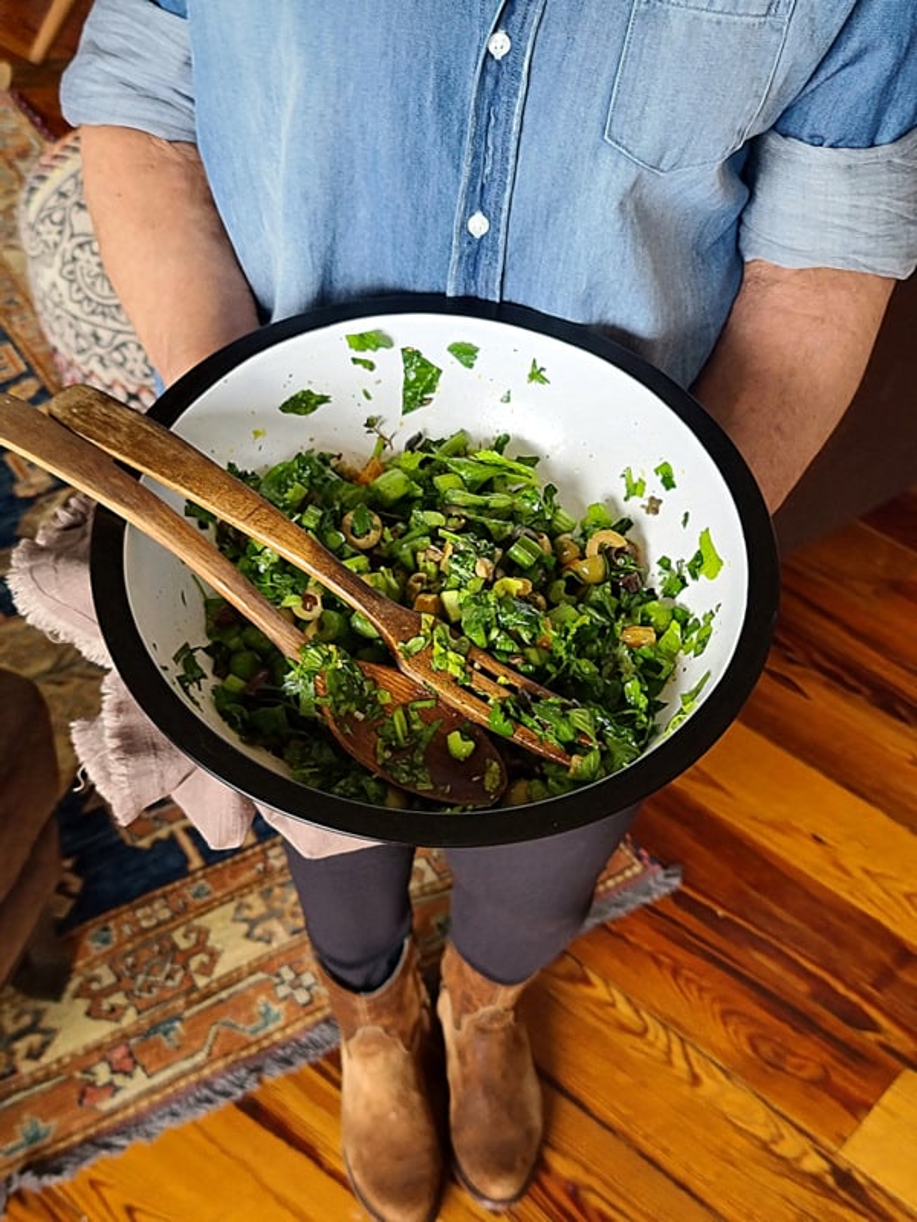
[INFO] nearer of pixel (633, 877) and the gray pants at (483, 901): The gray pants at (483, 901)
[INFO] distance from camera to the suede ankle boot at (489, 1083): 190 cm
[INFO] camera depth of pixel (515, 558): 148 cm
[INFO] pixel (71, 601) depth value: 156 cm
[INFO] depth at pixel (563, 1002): 207 cm
